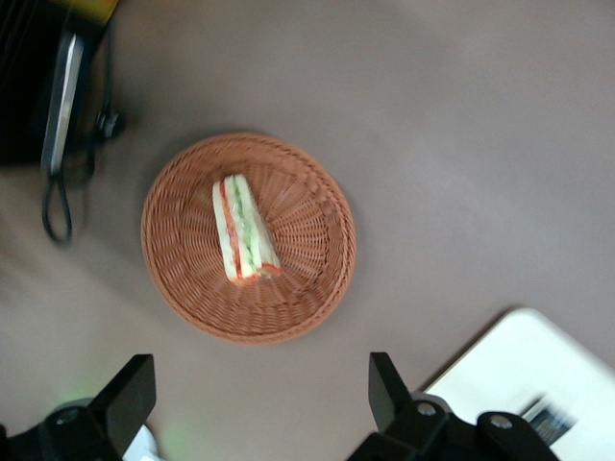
Across, is the basket at column 304, row 208 bigger than 29 inches?
nope
How far from the camera would you say the basket at column 304, row 208 is? Roughly is fine. Tell me briefly.
The basket at column 304, row 208 sits about 21 inches away.
